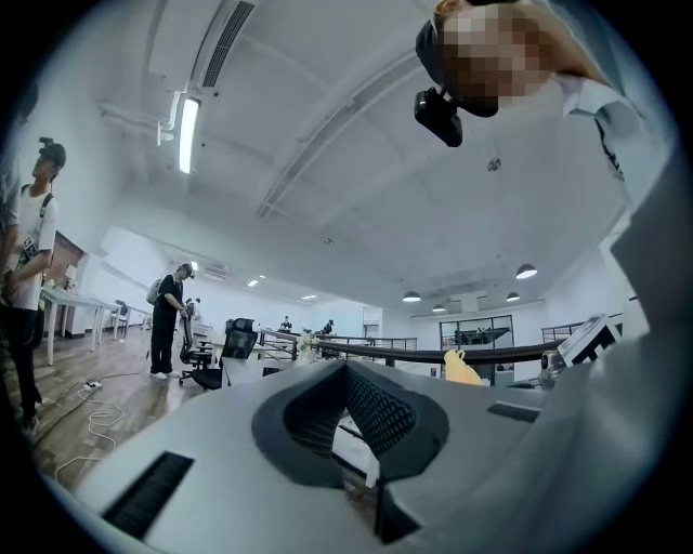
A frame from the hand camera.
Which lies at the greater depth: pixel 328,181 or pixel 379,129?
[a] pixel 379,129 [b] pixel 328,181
b
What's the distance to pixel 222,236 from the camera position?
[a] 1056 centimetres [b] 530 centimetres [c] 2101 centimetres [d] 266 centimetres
d
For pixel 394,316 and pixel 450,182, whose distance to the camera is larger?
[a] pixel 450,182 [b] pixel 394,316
b
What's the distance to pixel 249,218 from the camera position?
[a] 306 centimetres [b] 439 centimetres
a
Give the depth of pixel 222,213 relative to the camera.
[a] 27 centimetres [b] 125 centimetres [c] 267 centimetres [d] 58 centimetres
c
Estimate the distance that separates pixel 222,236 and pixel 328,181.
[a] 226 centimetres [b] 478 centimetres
a
